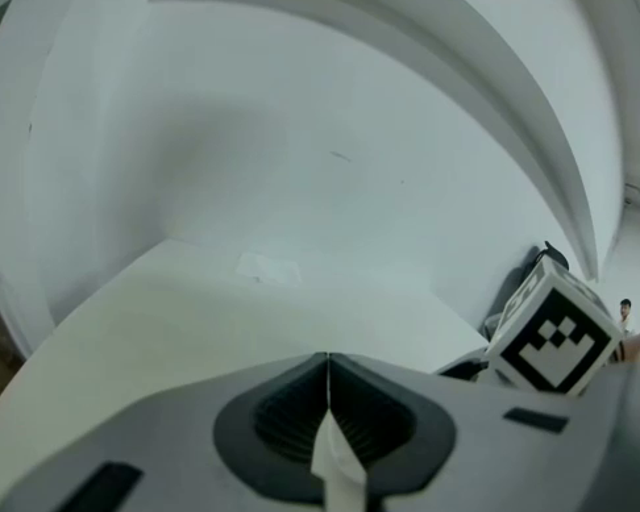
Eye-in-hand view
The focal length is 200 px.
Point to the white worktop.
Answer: (215, 315)
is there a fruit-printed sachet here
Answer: no
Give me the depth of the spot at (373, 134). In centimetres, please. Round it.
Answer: 38
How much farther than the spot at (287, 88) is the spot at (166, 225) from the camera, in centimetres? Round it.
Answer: 6
